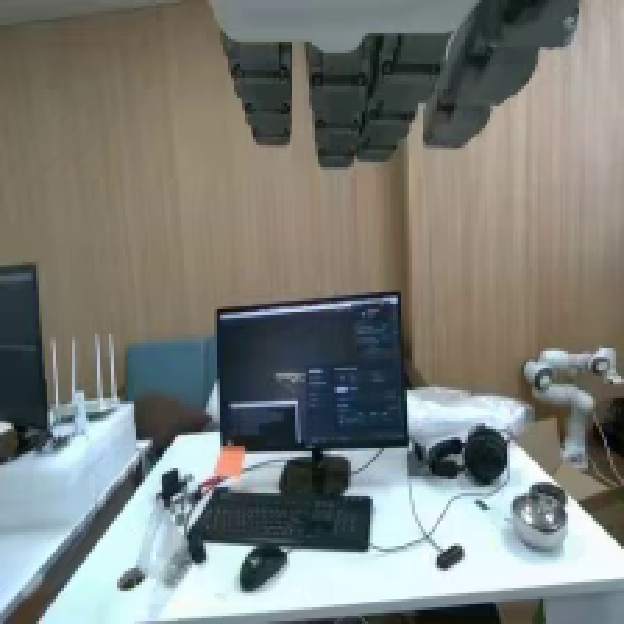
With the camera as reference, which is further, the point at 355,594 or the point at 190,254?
the point at 190,254

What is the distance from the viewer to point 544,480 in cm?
100.6

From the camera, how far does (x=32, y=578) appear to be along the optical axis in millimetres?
863

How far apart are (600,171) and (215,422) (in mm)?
2875

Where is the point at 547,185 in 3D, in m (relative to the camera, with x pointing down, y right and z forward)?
(-0.647, 1.585, 2.593)

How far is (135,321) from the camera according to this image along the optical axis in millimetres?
2752

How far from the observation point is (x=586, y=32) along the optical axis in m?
2.548

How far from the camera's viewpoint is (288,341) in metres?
1.104

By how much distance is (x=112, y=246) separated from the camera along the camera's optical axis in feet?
8.938

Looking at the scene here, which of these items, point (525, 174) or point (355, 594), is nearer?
point (355, 594)

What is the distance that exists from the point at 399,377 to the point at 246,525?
49.6 cm

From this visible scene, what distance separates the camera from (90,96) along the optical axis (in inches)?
104.95

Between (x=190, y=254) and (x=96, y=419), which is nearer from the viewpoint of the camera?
(x=96, y=419)

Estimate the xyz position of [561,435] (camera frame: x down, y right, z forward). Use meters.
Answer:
(0.671, 1.740, 2.684)

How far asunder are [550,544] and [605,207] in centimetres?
258.0

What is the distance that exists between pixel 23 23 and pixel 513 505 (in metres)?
3.561

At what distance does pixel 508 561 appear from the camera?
2.578ft

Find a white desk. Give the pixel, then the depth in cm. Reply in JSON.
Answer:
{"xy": [416, 564], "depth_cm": 80.3}
